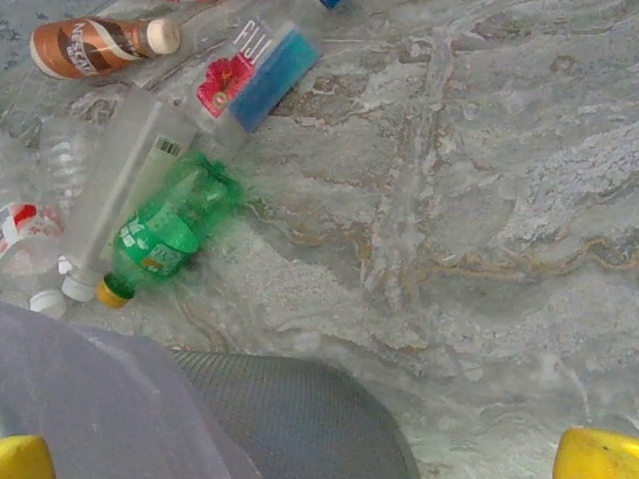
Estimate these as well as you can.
Distance of point (507, 332) relative to the table @ (511, 180)? Answer in centimeters. Answer in a sentence.
It comes to 10.0 cm.
The blue-capped bottle @ (271, 67) and the loose bottles @ (171, 227): distance? Answer in centimeters. Answer in a sentence.
They're about 15.2 cm apart.
What's the distance to the table @ (511, 180) from the camera position? Answer in centimeters. Answer in a sentence.
That's 34.9 cm.
Which is nearer to us in this shot, the loose bottles @ (171, 227) or point (507, 332)? Answer in a sentence.
I'd say point (507, 332).
Depth of the blue-capped bottle @ (271, 67) from the viewer? Answer in centimeters. Answer in a sentence.
That's 42.0 cm.
closer to camera: point (559, 38) or point (102, 383)? Answer in a sentence.
Point (102, 383) sits closer.
Compute the depth of point (627, 362) in camera coordinates. Answer in centimeters. Answer in a sentence.
That's 29.9 cm.
What's the length of the vector from point (550, 160) to point (627, 362)? Answer in centimeters. Answer in a sentence.
The distance is about 13.0 cm.
